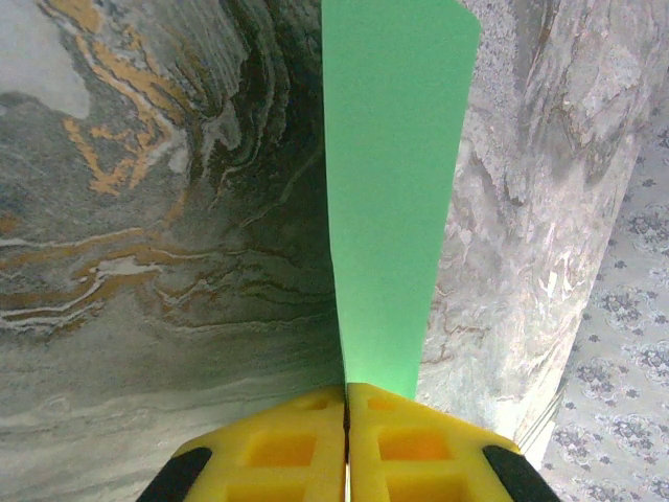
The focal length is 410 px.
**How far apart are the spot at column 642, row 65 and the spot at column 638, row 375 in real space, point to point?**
~0.430 m

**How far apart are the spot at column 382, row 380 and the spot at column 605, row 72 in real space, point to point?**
~0.263 m

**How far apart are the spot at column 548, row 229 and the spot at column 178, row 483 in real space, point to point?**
~0.284 m

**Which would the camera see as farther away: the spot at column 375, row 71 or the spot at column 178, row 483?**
That would be the spot at column 375, row 71.

